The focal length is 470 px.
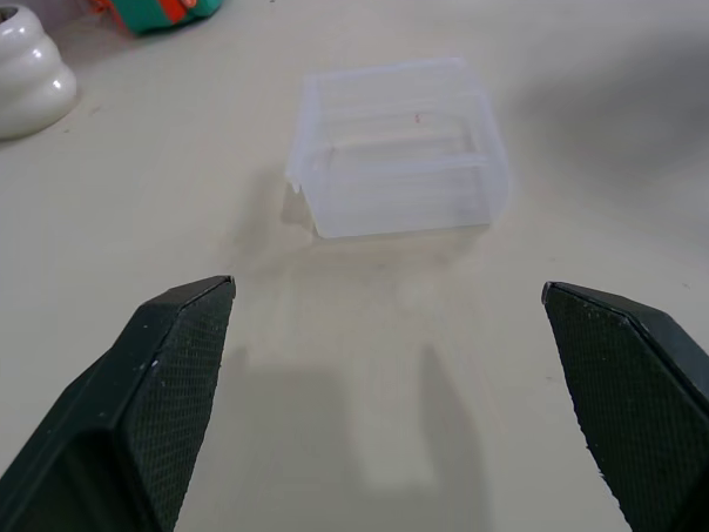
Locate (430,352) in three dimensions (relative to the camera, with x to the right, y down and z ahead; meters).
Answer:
(0.031, 0.035, 0.188)

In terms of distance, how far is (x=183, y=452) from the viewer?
0.07m

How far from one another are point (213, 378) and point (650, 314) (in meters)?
0.08

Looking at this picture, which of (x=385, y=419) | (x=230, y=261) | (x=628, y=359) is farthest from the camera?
(x=230, y=261)

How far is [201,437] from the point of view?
0.269ft

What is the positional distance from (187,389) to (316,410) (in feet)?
0.36

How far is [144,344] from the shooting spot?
2.66 inches

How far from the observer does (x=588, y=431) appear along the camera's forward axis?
0.08 m

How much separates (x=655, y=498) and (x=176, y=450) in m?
0.07

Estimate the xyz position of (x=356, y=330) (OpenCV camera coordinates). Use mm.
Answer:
(1, 28, 202)

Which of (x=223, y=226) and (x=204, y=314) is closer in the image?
(x=204, y=314)

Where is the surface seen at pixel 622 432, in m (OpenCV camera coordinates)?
(0.043, 0.027, 0.073)

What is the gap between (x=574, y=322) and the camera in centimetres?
8.9

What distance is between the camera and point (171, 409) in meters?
0.07

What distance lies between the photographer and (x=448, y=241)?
22.8 centimetres

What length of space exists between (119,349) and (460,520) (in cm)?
12.1

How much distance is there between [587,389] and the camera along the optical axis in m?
0.08

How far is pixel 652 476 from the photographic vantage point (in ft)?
0.22

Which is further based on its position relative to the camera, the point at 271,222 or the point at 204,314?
the point at 271,222

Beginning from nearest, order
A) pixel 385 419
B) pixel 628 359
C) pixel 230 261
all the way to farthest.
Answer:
1. pixel 628 359
2. pixel 385 419
3. pixel 230 261

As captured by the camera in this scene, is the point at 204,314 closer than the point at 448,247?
Yes

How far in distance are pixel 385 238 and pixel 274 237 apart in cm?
6.2

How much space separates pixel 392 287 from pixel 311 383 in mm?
59
